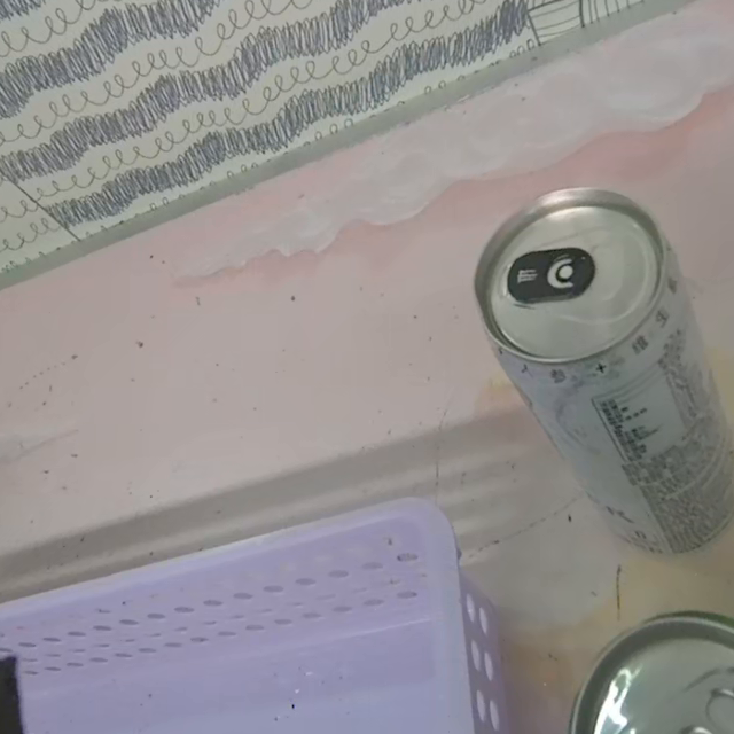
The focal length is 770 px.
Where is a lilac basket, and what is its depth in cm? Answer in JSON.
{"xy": [262, 690], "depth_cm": 34.3}
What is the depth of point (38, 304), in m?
0.615
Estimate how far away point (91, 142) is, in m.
0.588
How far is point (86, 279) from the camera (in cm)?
60.2
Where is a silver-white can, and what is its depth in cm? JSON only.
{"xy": [583, 289], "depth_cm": 21.0}
